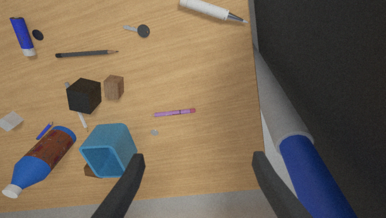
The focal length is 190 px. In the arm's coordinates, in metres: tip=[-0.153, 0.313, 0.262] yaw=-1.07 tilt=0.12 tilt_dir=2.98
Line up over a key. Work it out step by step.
Key: pixel (139, 30)
Going straight down, the gripper lands at: (206, 46)
Gap right in the image ≈ -0.124 m
Gap up in the image ≈ 0.032 m
Image right, in the arm's axes = (cos(yaw), sin(yaw)) = (cos(-1.07), sin(-1.07)) = (0.480, -0.877)
Image up, in the arm's axes = (-sin(yaw), cos(yaw)) = (0.877, 0.480)
Move = gap right · image right + gap up · image up = -0.124 · (0.480, -0.877) + 0.032 · (0.877, 0.480) = (-0.031, 0.124) m
New position = tip + move = (-0.153, 0.313) + (-0.031, 0.124) = (-0.184, 0.437) m
Length of the move = √((-0.031)² + 0.124²) = 0.128 m
Lined up before the move (within 0.02 m)? 0.128 ≥ 0.02, so no
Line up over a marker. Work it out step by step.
Marker: pixel (211, 10)
Going straight down, the gripper lands at: (206, 46)
Gap right in the image ≈ 0.009 m
Gap up in the image ≈ 0.066 m
Image right, in the arm's axes = (cos(yaw), sin(yaw)) = (cos(-1.07), sin(-1.07)) = (0.480, -0.877)
Image up, in the arm's axes = (-sin(yaw), cos(yaw)) = (0.877, 0.480)
Move = gap right · image right + gap up · image up = 0.009 · (0.480, -0.877) + 0.066 · (0.877, 0.480) = (0.062, 0.024) m
New position = tip + move = (-0.153, 0.313) + (0.062, 0.024) = (-0.091, 0.337) m
Length of the move = √(0.062² + 0.024²) = 0.066 m
Lined up before the move (within 0.02 m)? 0.066 ≥ 0.02, so no
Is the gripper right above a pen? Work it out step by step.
Pen: pixel (174, 113)
Going straight down, the gripper lands at: (206, 46)
Gap right in the image ≈ -0.074 m
Gap up in the image ≈ -0.152 m
Image right, in the arm's axes = (cos(yaw), sin(yaw)) = (cos(-1.07), sin(-1.07)) = (0.480, -0.877)
Image up, in the arm's axes = (-sin(yaw), cos(yaw)) = (0.877, 0.480)
Move = gap right · image right + gap up · image up = -0.074 · (0.480, -0.877) + (-0.152) · (0.877, 0.480) = (-0.169, -0.008) m
New position = tip + move = (-0.153, 0.313) + (-0.169, -0.008) = (-0.322, 0.305) m
Length of the move = √((-0.169)² + (-0.008)²) = 0.169 m
Lined up (within 0.02 m)? 0.169 ≥ 0.02, so no
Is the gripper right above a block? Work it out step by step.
Block: pixel (114, 86)
Going straight down, the gripper lands at: (206, 46)
Gap right in the image ≈ -0.190 m
Gap up in the image ≈ -0.072 m
Image right, in the arm's axes = (cos(yaw), sin(yaw)) = (cos(-1.07), sin(-1.07)) = (0.480, -0.877)
Image up, in the arm's axes = (-sin(yaw), cos(yaw)) = (0.877, 0.480)
Move = gap right · image right + gap up · image up = -0.190 · (0.480, -0.877) + (-0.072) · (0.877, 0.480) = (-0.154, 0.132) m
New position = tip + move = (-0.153, 0.313) + (-0.154, 0.132) = (-0.307, 0.445) m
Length of the move = √((-0.154)² + 0.132²) = 0.203 m
Lined up (within 0.02 m)? 0.203 ≥ 0.02, so no
